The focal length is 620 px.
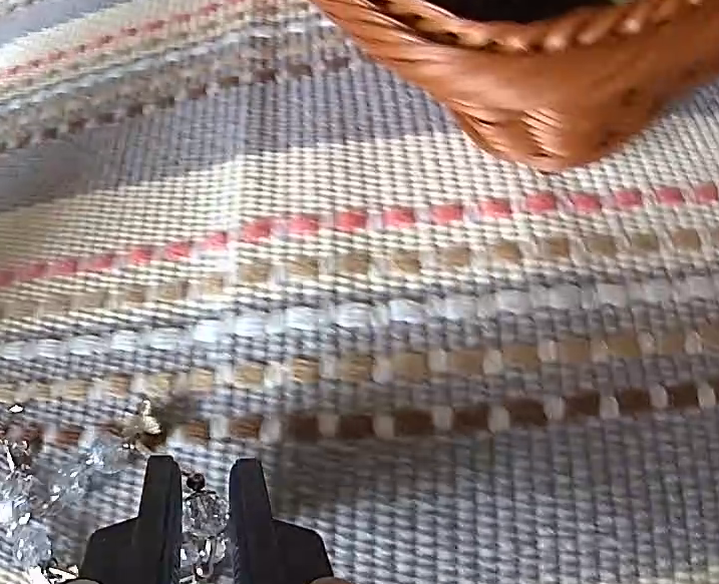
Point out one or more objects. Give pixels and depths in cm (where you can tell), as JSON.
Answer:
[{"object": "crystal bead bracelet", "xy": [57, 484]}, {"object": "wicker basket", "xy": [559, 93], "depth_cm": 9.9}, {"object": "mat", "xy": [508, 354], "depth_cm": 14.0}]

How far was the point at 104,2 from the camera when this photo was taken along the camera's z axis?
0.856 feet

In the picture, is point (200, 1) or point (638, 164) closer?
point (638, 164)

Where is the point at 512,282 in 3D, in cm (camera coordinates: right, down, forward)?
(3.8, -0.2, 15.0)

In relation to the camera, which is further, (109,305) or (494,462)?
(109,305)

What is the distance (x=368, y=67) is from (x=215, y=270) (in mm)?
89

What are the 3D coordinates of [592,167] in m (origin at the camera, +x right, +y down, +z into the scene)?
(0.067, -0.035, 0.164)

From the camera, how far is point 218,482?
5.28 inches

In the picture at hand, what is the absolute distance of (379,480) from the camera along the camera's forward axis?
0.13 m

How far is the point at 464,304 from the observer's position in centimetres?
14.8

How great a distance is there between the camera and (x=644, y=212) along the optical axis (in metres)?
0.15

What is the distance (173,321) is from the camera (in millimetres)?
160

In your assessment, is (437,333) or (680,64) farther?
(437,333)

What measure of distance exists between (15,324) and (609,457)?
0.555ft

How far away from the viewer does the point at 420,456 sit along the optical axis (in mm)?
131

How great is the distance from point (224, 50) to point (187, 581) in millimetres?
183

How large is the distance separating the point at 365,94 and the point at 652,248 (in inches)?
3.93

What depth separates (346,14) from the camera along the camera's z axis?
116mm
